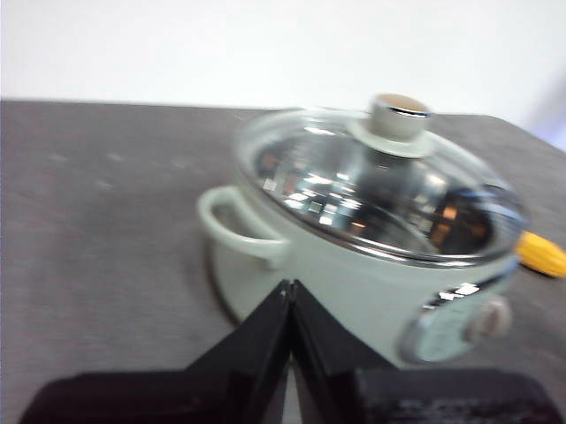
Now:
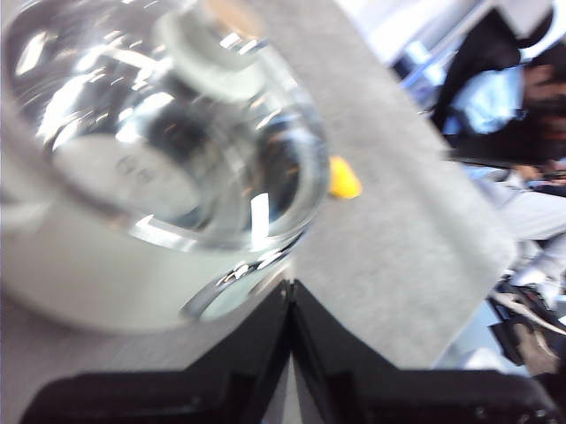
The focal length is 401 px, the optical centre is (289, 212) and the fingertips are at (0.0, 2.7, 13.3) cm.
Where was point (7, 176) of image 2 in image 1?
[262, 224]
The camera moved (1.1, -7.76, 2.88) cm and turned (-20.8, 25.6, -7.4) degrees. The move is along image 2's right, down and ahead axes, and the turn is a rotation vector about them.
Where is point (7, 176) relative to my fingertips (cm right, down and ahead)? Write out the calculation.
Same point in image 1: (262, 224)
Lens distortion: small
Corrected for the turn = (262, 224) rotated by (20.8, -25.6, 7.4) degrees = (61, 43)
Parallax in y = 43 - 176 = -133 px
Pixels from centre = 43 - 212 = -169 px
Depth = (focal length × move down - pixels from centre × move ahead) / parallax = (401 × (-7.76) - (-169) × 2.88) / (-133) = (-3111.76 - (-486.72)) / (-133) = -2625.04 / (-133) = 19.7 cm
Right of the camera = (x - centre x) × depth / focal length = (7 - 289) × 19.7 / 401 = -13.9 cm
Down from the camera = (y - centre y) × depth / focal length = (176 - 212) × 19.7 / 401 = -1.8 cm
From the fingertips = (right, down, depth) - fingertips = (-13.9, -1.8, 19.7) - (0.0, 2.7, 13.3) = (-13.9, -4.5, 6.4) cm
If I closed now, would that point be between the fingertips? no
